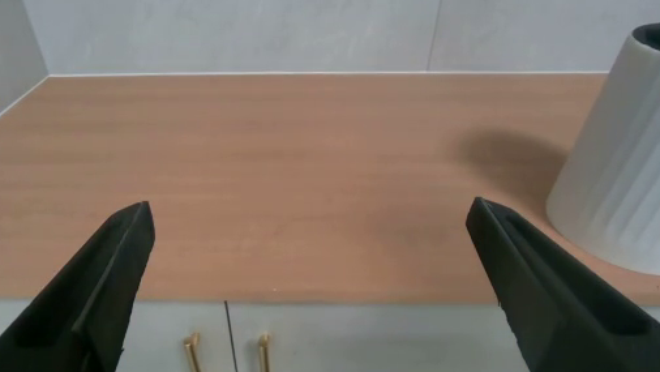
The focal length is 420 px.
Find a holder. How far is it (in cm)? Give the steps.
Location: (642, 149)
Endpoints: (623, 46), (623, 266)
Apparent size = 266 − 46 = 220 px
True size ≈ 21.2 cm
Depth = focal length × true size ÷ apparent size = 420 × 21.2 ÷ 220 = 40.5 cm
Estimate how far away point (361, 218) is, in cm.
48.9
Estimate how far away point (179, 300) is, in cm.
40.6
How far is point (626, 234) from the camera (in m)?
0.409
